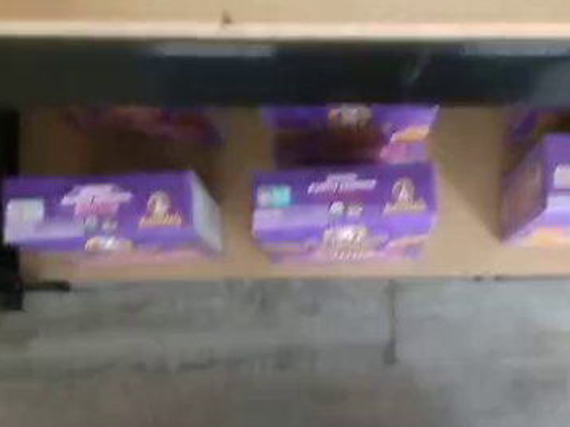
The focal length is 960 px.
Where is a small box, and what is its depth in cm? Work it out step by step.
Pixel: (363, 212)
Edge pixels: (252, 219), (436, 209)
Apparent size = sqrt((436 - 252)**2 + (219 - 209)**2) = 184 px
Actual size ~ 13.8 cm
Distance from the camera = focal length * actual size / apparent size = 960 * 13.8 / 184 = 72.0 cm
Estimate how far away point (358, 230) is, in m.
0.746
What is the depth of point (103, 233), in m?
0.719
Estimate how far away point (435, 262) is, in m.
0.928
